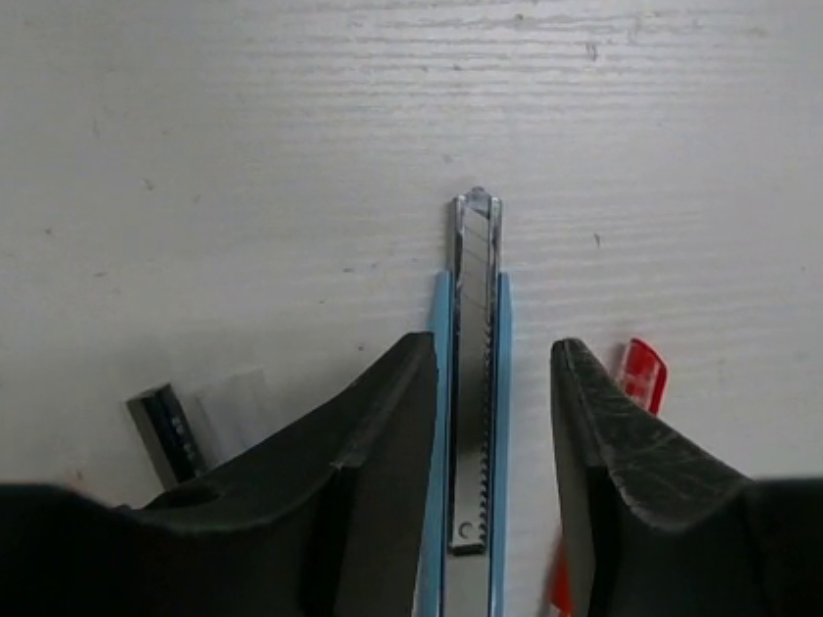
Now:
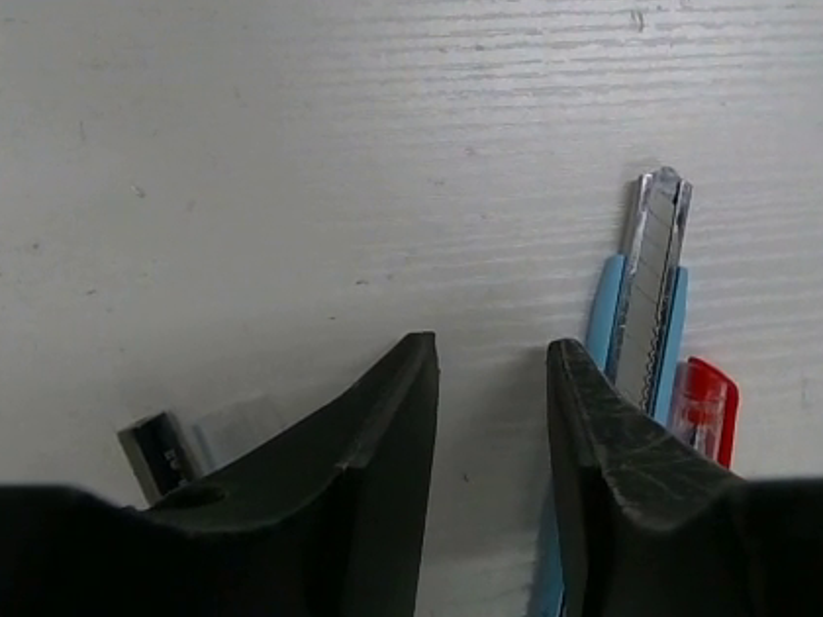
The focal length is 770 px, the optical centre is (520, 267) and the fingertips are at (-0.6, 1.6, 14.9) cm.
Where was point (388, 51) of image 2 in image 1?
[378, 68]
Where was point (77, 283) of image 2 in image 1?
[87, 265]
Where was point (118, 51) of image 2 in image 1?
[133, 57]
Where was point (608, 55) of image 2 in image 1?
[566, 80]
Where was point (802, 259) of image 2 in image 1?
[721, 258]
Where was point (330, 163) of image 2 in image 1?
[323, 164]
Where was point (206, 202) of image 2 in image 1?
[211, 196]
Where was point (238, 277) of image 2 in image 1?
[238, 263]
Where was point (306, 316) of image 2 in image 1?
[299, 299]
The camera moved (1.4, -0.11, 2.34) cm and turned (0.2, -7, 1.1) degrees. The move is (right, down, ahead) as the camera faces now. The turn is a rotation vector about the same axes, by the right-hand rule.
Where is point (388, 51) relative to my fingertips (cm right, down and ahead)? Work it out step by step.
Match in image 1: (378, 68)
Lens distortion: small
Without the rotation = (378, 68) rotated by (-0.2, 7, -1.1) degrees = (470, 76)
Disparity in x = 470 - 388 = 82 px
Pixels from centre = 470 - 520 = -50 px
Depth = (focal length × move right - pixels from centre × move ahead) / disparity = (770 × 1.4 - (-50) × 2.34) / 82 = (1078 - (-117)) / 82 = 1195 / 82 = 14.6 cm
Right of the camera = (x - centre x) × depth / focal length = (388 - 520) × 14.6 / 770 = -2.5 cm
Down from the camera = (y - centre y) × depth / focal length = (51 - 267) × 14.6 / 770 = -4.1 cm
From the fingertips = (right, down, depth) - fingertips = (-2.5, -4.1, 14.6) - (-0.6, 1.6, 14.9) = (-1.9, -5.7, -0.3) cm
Between the fingers? no
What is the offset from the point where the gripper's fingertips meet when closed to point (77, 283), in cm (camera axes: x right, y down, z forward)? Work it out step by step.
Match in image 1: (87, 265)
Lens distortion: small
Without the rotation = (87, 265) rotated by (-0.2, 7, -1.1) degrees = (203, 275)
Disparity in x = 203 - 77 = 126 px
Pixels from centre = 203 - 520 = -317 px
Depth = (focal length × move right - pixels from centre × move ahead) / disparity = (770 × 1.4 - (-317) × 2.34) / 126 = (1078 - (-741.78)) / 126 = 1819.78 / 126 = 14.4 cm
Right of the camera = (x - centre x) × depth / focal length = (77 - 520) × 14.4 / 770 = -8.3 cm
Down from the camera = (y - centre y) × depth / focal length = (283 - 267) × 14.4 / 770 = 0.3 cm
From the fingertips = (right, down, depth) - fingertips = (-8.3, 0.3, 14.4) - (-0.6, 1.6, 14.9) = (-7.7, -1.3, -0.5) cm
Between the fingers? no
